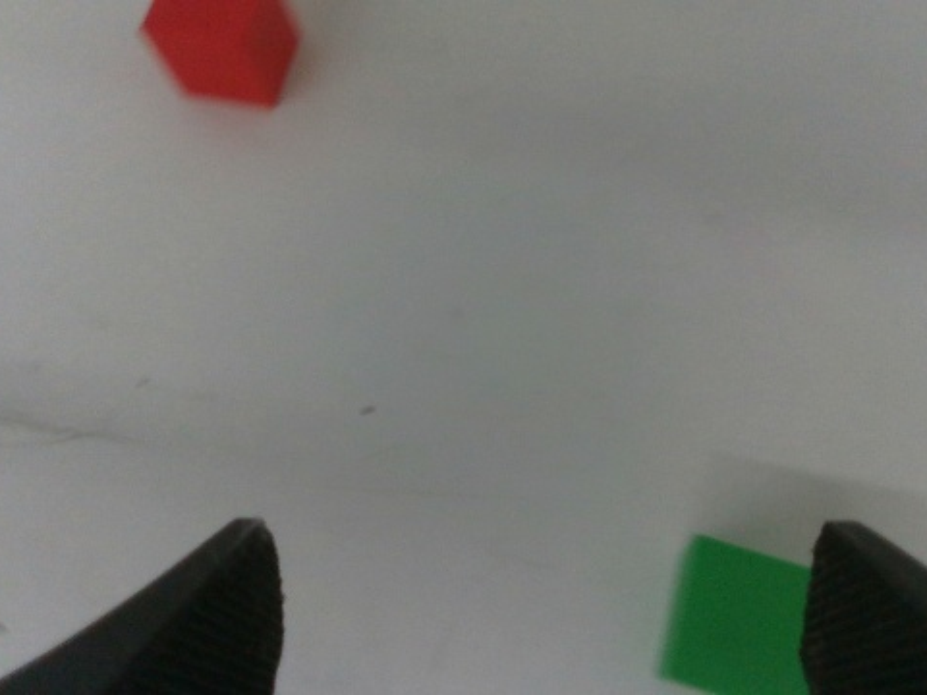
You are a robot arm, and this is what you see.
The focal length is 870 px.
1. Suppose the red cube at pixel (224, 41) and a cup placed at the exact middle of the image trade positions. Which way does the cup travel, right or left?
left
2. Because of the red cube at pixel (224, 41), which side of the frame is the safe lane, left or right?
right
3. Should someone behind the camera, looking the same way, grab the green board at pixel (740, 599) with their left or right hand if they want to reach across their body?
left
